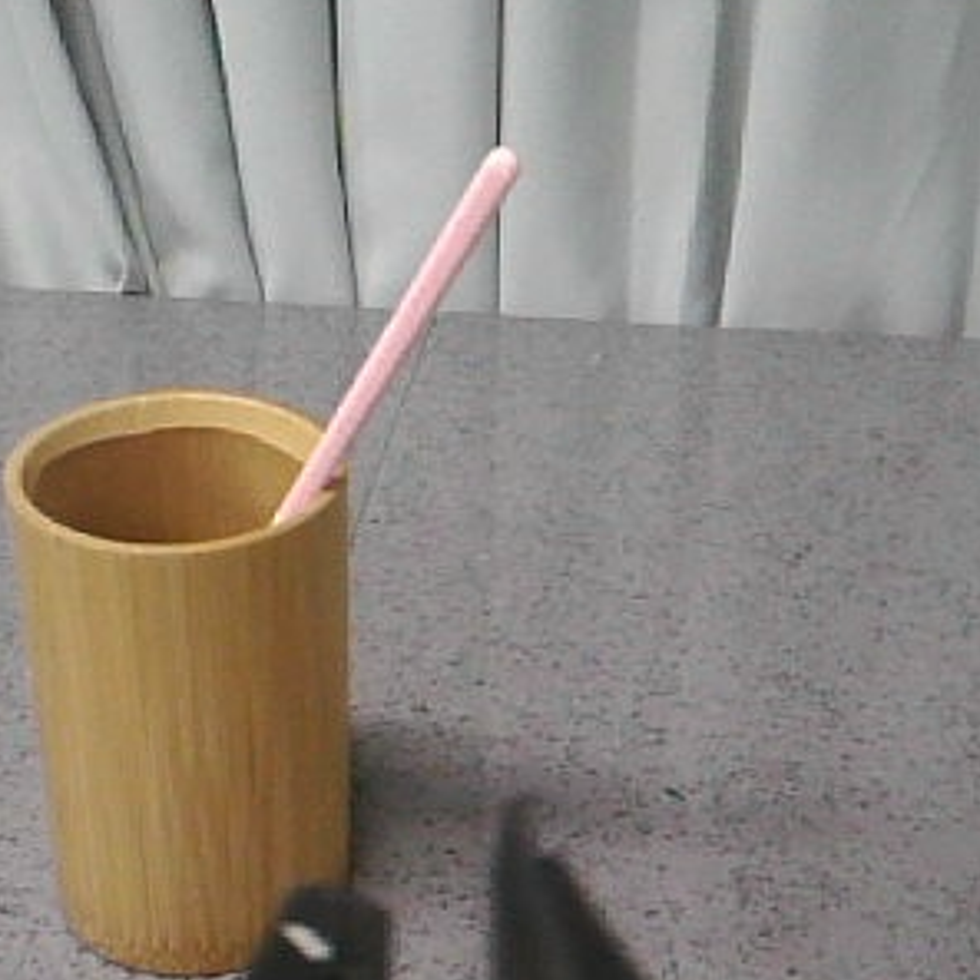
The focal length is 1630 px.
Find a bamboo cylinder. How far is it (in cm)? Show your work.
Pixel: (187, 624)
Opposite edges: (37, 702), (345, 660)
Apparent size = sqrt((345 - 37)^2 + (702 - 660)^2) = 311 px
Physical size ≈ 7.5 cm
Depth = focal length * physical size / apparent size = 1630 * 7.5 / 311 = 39.3 cm
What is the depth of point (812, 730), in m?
0.52
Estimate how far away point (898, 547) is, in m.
0.61
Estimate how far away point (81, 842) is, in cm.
41.2
